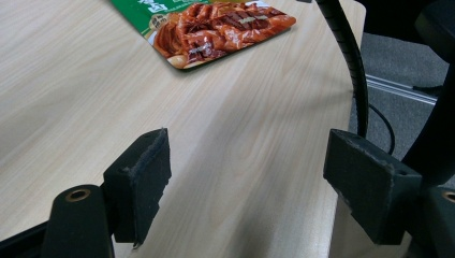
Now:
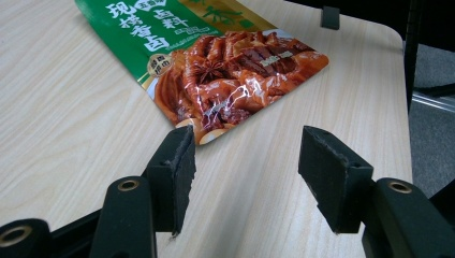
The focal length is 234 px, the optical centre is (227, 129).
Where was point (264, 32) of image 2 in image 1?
[246, 3]
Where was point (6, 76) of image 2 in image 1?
[42, 30]
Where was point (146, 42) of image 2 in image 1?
[149, 6]
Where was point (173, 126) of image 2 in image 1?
[165, 59]
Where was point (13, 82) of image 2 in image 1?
[47, 33]
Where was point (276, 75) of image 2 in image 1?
[251, 30]
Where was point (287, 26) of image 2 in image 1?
[267, 0]
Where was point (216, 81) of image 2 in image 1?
[201, 31]
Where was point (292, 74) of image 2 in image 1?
[264, 30]
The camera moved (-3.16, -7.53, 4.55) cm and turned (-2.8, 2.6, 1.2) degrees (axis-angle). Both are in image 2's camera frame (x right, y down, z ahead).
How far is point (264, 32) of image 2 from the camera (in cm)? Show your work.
In image 1: (246, 3)
Lens distortion: small
Without the rotation = (246, 3) rotated by (2.8, -2.6, -1.2) degrees = (233, -12)
Disparity in y = -12 - 32 = -44 px
Pixels from centre = -12 - 129 = -141 px
Depth = (focal length * move down - pixels from centre * move ahead) / disparity = (234 * (-7.53) - (-141) * 4.55) / (-44) = (-1762.02 - (-641.55)) / (-44) = -1120.47 / (-44) = 25.5 cm
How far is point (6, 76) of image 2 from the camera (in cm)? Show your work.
In image 1: (42, 30)
Lens distortion: small
Without the rotation = (42, 30) rotated by (2.8, -2.6, -1.2) degrees = (17, 16)
Disparity in y = 16 - 76 = -60 px
Pixels from centre = 16 - 129 = -113 px
Depth = (focal length * move down - pixels from centre * move ahead) / disparity = (234 * (-7.53) - (-113) * 4.55) / (-60) = (-1762.02 - (-514.15)) / (-60) = -1247.87 / (-60) = 20.8 cm
